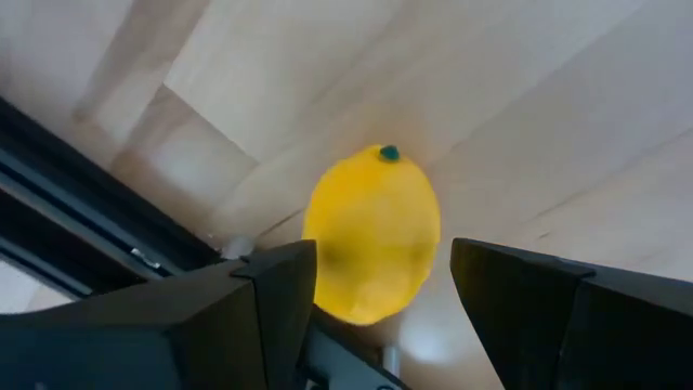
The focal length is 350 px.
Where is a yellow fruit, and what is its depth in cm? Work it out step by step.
Pixel: (371, 225)
Edge pixels: (358, 153), (388, 316)
Size in pixels = sqrt((388 - 358)^2 + (316 - 153)^2) = 166 px
True size: about 5.6 cm
Depth = focal length * true size / size in pixels = 350 * 5.6 / 166 = 11.8 cm
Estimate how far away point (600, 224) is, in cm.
14.1
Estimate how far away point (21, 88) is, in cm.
14.0
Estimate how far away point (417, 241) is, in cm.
11.1
